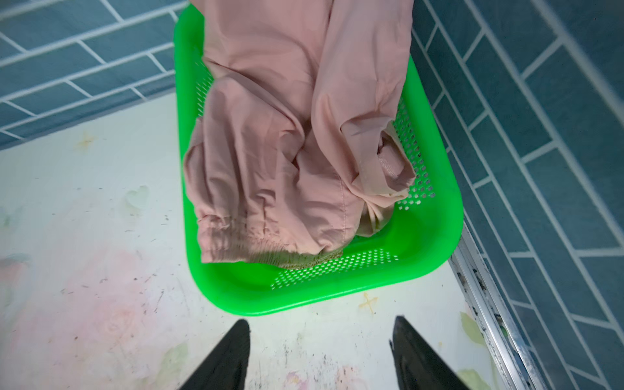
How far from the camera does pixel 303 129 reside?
296mm

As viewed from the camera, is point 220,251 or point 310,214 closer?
point 220,251

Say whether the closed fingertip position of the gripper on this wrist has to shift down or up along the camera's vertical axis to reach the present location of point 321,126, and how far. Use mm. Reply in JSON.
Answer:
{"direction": "up", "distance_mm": 123}

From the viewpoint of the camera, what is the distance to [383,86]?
0.235 meters

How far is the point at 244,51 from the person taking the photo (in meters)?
0.272

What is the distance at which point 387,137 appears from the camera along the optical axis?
9.55 inches

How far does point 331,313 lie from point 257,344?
0.099 m

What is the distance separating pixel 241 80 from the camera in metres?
0.262

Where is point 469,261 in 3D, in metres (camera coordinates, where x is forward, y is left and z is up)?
(0.326, -0.226, -0.083)

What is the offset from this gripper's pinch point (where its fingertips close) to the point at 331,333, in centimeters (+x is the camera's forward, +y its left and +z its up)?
(18.3, -1.9, -10.5)

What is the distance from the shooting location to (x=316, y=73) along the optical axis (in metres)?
0.291

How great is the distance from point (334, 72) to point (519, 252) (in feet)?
0.979

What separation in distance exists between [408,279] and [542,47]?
0.218m

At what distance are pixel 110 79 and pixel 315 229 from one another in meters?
0.397

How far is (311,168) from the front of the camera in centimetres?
25.7

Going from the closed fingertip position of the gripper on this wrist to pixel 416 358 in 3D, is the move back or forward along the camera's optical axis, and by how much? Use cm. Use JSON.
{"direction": "back", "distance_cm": 2.5}

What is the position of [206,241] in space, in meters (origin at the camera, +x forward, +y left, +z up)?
(0.196, 0.099, -0.034)

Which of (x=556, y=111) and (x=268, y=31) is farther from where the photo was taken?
(x=268, y=31)

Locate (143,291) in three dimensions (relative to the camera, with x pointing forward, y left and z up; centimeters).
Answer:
(29.5, 23.4, -11.3)

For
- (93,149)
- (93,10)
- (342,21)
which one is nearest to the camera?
(342,21)

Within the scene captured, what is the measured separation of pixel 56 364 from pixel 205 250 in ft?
0.950

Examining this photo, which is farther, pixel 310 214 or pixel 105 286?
pixel 105 286

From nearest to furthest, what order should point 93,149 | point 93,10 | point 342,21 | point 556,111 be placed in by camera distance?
point 556,111 → point 342,21 → point 93,10 → point 93,149

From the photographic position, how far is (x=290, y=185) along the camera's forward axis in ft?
0.794

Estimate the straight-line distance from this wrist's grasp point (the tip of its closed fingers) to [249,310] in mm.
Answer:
125

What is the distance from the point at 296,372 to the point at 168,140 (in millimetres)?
364

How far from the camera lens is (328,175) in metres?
0.255
